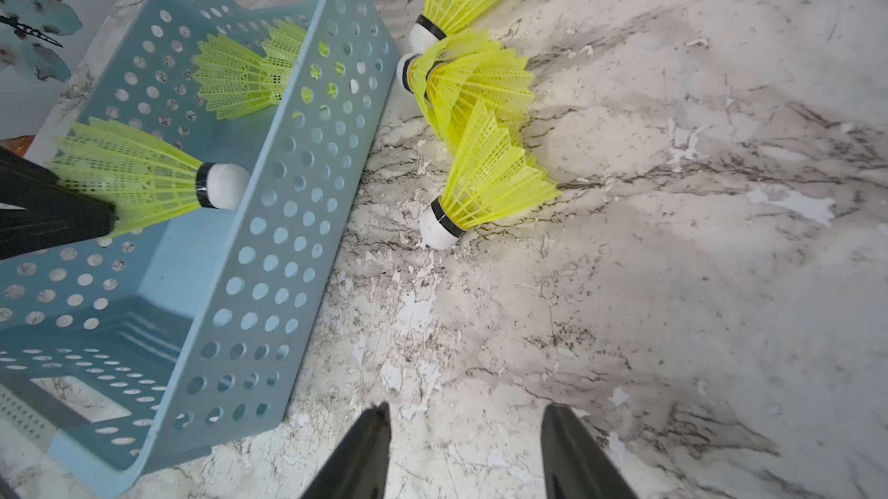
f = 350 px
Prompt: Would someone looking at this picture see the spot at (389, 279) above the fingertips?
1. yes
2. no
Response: 1. yes

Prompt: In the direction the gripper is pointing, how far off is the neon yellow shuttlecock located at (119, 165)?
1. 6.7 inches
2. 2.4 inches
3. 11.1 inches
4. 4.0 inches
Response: 4. 4.0 inches

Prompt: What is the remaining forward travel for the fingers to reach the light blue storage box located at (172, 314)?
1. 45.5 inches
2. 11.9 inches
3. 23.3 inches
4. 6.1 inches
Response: 4. 6.1 inches

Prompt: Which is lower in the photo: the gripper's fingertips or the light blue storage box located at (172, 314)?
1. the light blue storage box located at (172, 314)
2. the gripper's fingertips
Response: 2. the gripper's fingertips

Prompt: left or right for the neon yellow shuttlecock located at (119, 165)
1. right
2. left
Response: 2. left

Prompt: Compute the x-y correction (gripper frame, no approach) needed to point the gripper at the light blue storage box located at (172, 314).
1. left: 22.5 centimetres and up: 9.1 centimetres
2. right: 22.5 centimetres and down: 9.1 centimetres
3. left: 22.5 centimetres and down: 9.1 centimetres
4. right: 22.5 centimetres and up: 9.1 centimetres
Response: 3. left: 22.5 centimetres and down: 9.1 centimetres

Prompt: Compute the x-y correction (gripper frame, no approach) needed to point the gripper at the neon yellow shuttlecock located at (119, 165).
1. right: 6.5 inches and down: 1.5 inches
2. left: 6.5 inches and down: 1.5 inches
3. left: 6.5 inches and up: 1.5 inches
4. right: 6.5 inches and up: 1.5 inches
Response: 3. left: 6.5 inches and up: 1.5 inches

